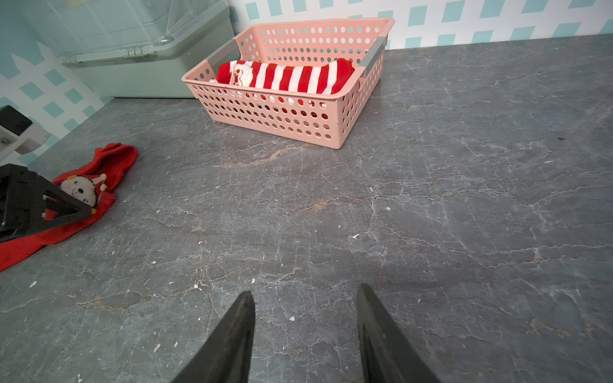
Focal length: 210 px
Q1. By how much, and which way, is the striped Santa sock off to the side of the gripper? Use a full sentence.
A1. The sideways correction needed to align the end effector with the striped Santa sock is 3.0cm right.

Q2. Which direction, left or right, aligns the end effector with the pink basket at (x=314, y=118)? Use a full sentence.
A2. For alignment with the pink basket, the direction of travel is right.

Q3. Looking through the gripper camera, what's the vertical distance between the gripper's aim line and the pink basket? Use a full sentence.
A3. In the tool frame, the up-or-down offset from the tool line to the pink basket is 3.6cm up.

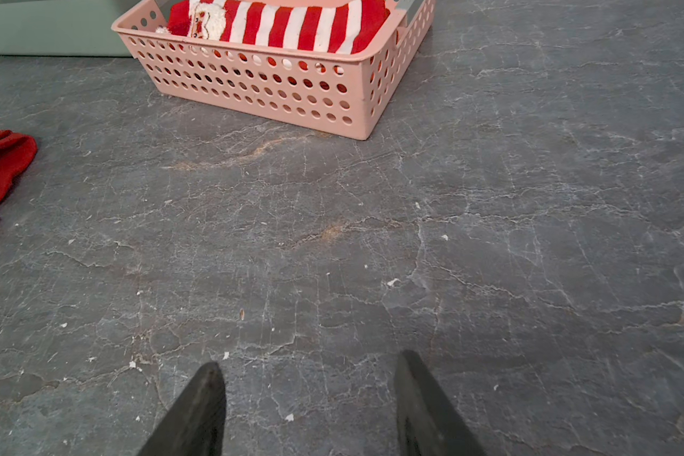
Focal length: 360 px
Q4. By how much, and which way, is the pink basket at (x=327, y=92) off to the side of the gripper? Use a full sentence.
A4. The sideways correction needed to align the end effector with the pink basket is 1.7cm right.

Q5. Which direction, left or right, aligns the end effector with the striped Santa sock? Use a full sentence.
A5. For alignment with the striped Santa sock, the direction of travel is right.

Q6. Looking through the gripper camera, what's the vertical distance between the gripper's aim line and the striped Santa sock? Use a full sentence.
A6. In the tool frame, the up-or-down offset from the tool line to the striped Santa sock is 5.8cm up.

